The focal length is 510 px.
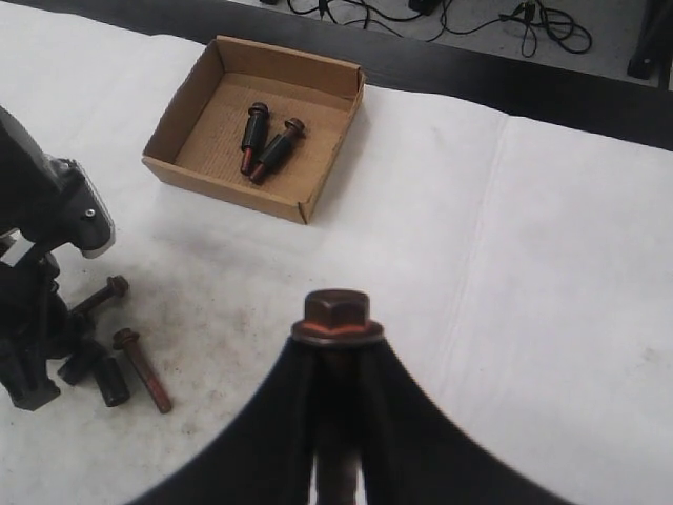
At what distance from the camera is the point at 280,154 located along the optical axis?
0.48 m

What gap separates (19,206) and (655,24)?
149.1cm

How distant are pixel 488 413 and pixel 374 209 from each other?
0.19m

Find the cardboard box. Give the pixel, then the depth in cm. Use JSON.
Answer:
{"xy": [226, 189], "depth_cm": 44.3}

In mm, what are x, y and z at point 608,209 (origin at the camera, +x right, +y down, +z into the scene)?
(228, -16, 439)

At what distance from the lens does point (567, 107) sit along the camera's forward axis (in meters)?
0.49

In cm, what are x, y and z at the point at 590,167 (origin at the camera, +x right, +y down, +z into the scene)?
(22.3, -5.4, 45.8)

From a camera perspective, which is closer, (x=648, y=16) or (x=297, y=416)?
(x=297, y=416)

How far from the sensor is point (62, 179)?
12.33 inches

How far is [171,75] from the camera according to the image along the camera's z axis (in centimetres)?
54.5

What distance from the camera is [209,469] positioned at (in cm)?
6.7

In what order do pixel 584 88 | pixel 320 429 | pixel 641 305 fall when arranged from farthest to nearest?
pixel 584 88, pixel 641 305, pixel 320 429

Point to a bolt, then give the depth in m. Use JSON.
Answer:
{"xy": [337, 317], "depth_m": 0.112}

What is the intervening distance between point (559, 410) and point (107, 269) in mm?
380

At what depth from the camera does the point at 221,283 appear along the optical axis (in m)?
0.44

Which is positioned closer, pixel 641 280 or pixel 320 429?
pixel 320 429

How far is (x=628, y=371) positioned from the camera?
0.38m

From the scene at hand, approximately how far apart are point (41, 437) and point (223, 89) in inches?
13.65

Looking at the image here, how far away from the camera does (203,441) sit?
38.6 cm
